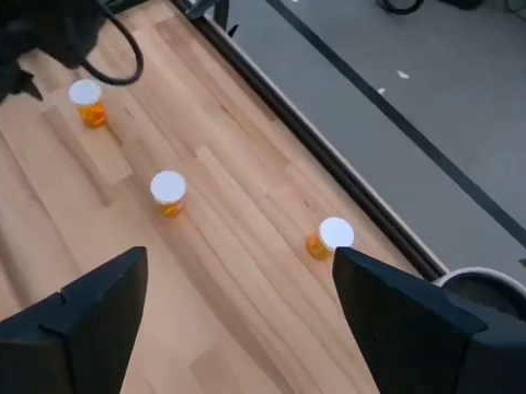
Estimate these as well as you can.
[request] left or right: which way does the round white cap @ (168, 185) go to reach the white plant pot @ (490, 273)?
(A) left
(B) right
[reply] B
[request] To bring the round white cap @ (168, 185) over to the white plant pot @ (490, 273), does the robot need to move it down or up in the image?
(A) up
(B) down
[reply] B
